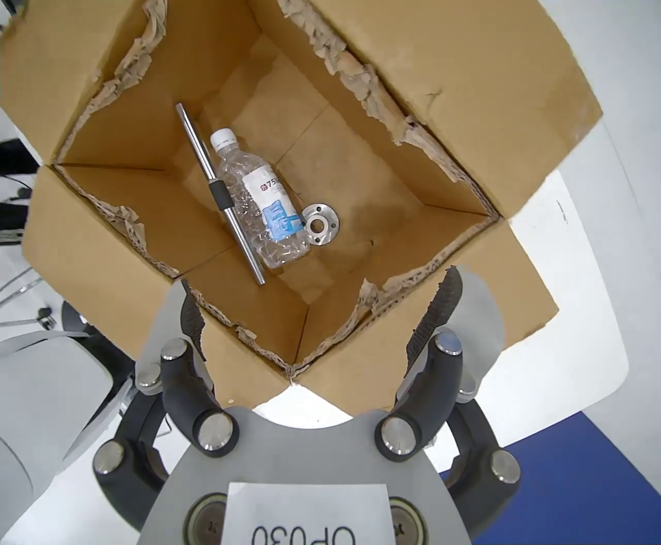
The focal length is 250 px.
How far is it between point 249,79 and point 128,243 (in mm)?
241

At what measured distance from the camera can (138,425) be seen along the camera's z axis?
79 millimetres

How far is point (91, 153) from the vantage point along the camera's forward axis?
8.92 inches

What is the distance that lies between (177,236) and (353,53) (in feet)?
0.786

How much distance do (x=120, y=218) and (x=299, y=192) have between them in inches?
7.72

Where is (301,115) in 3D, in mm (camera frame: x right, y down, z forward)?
(-14, -190, 302)

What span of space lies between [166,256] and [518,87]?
1.033 feet

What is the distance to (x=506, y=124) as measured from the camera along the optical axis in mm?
152

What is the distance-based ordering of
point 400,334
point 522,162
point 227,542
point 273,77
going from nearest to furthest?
point 227,542 < point 522,162 < point 400,334 < point 273,77

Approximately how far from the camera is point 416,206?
32.0 cm

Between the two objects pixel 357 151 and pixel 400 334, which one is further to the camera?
pixel 357 151

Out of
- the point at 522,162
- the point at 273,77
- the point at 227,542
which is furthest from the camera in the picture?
the point at 273,77

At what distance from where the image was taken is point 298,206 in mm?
337

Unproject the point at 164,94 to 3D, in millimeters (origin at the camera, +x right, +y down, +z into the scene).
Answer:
(-148, -176, 242)

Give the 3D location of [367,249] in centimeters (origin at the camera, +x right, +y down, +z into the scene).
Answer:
(7.6, -2.6, 34.5)

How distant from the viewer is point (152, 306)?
242 mm

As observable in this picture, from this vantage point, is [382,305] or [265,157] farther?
[265,157]

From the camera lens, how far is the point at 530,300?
195 millimetres

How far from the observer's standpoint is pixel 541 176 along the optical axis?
16.0 centimetres

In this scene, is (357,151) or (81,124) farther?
(357,151)

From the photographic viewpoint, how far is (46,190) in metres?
0.212

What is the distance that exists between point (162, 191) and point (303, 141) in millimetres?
186
